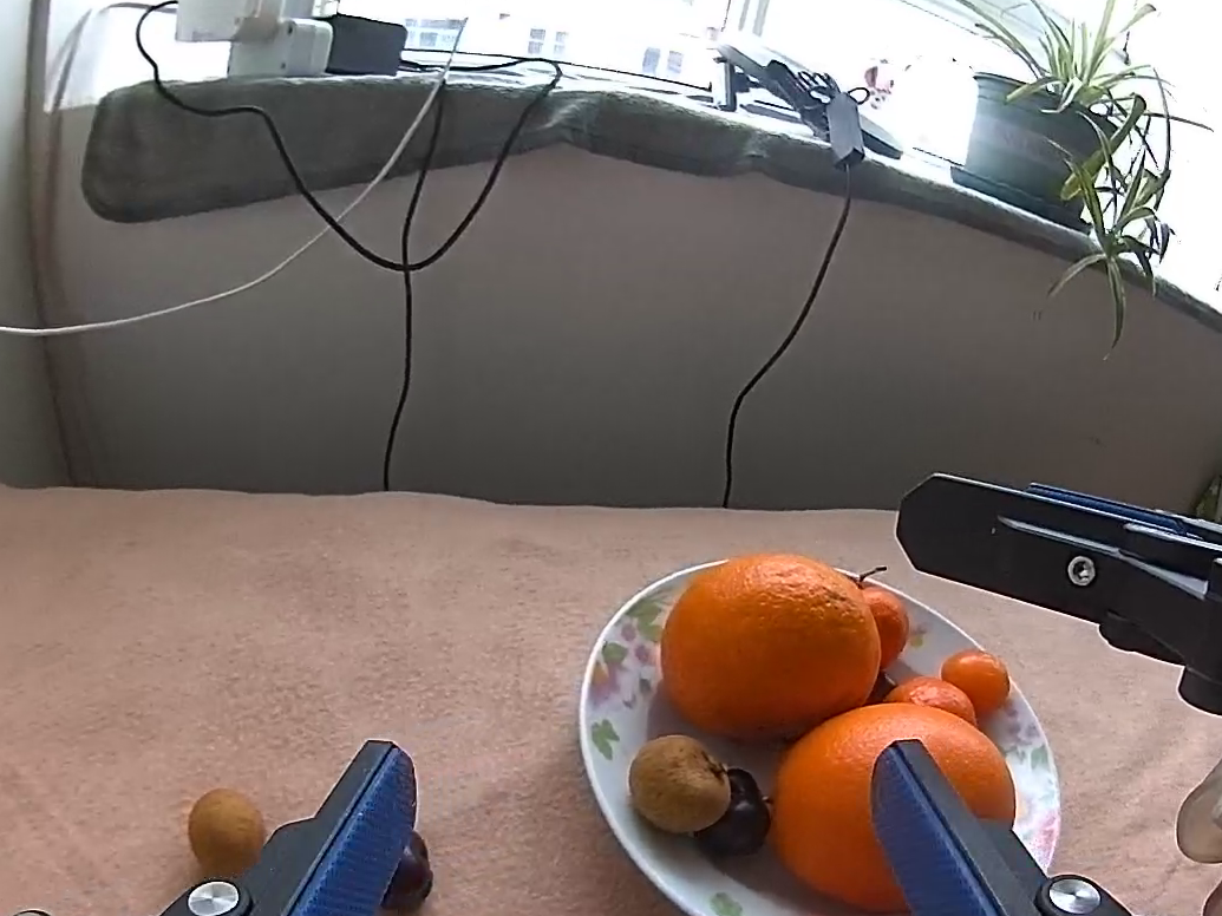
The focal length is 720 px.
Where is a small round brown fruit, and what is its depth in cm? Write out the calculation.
Pixel: (680, 786)
Edge pixels: (640, 748), (713, 822)
Apparent size = sqrt((713 - 640)^2 + (822 - 748)^2) = 104 px
Physical size ≈ 2.9 cm
Distance = focal length * physical size / apparent size = 720 * 2.9 / 104 = 20.1 cm
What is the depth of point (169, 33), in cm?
33.5
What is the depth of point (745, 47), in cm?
63.9
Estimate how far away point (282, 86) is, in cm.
31.6
